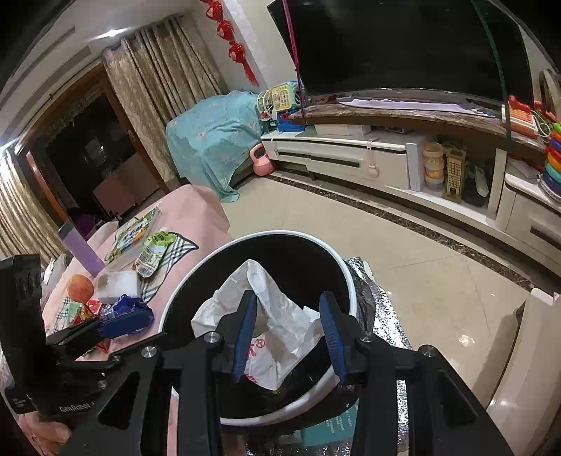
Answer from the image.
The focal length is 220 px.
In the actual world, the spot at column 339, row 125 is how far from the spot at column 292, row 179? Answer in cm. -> Around 62.0cm
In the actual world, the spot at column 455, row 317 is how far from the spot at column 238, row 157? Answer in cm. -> Around 166.3cm
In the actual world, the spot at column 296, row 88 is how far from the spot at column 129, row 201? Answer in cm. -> Around 342.7cm
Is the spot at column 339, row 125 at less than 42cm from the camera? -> No
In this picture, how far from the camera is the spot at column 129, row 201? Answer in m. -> Around 3.048m
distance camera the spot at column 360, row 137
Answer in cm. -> Around 87.0cm
